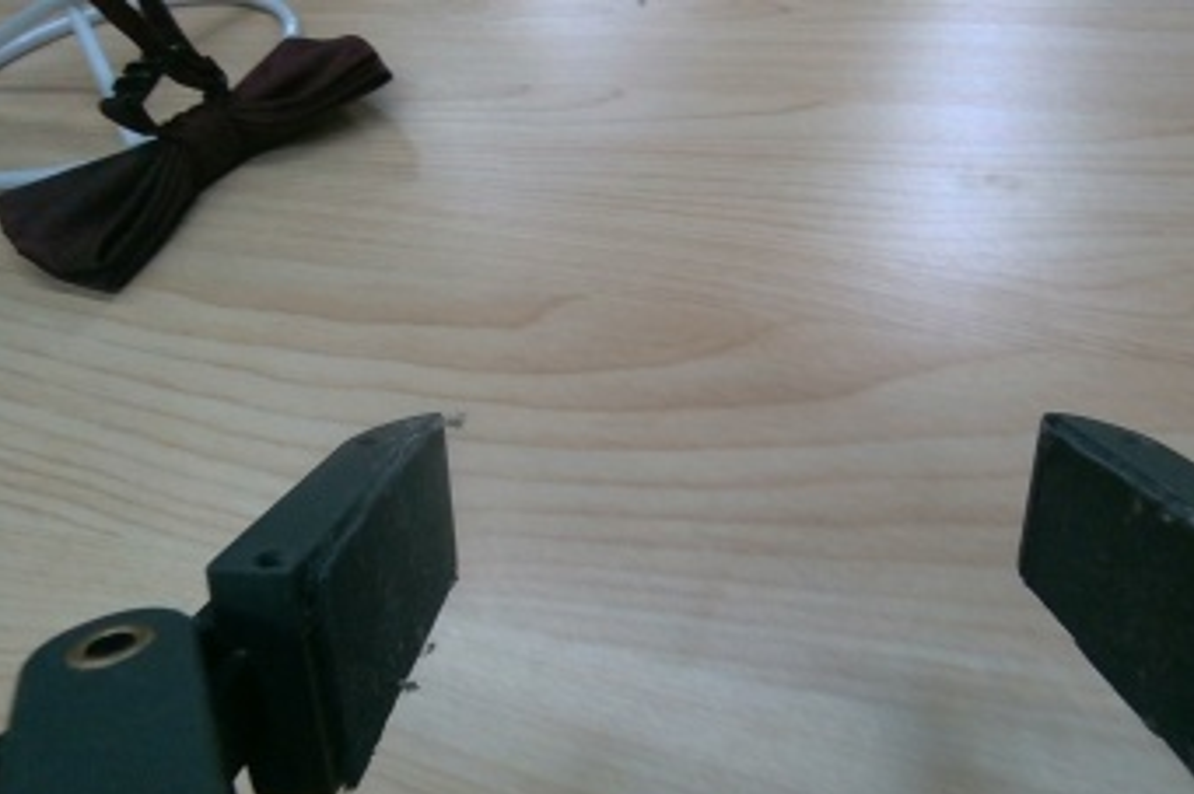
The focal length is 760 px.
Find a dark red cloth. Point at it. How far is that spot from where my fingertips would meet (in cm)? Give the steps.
Where the fingertips would meet: pixel (737, 477), depth ≈ 11.2 cm
Dark red cloth: pixel (89, 218), depth ≈ 21.4 cm
Ahead = object depth - fingertip depth = 21.4 - 11.2 = 10.2 cm
Right of the fingertips ≈ -17.6 cm
Down from the fingertips ≈ -6.6 cm
Total distance = √(ahead² + right² + down²) = √(10.2² + (-17.6)² + (-6.6)²) = 21.4 cm
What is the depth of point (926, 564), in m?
0.137
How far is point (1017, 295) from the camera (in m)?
0.175
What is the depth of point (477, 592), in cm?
14.2
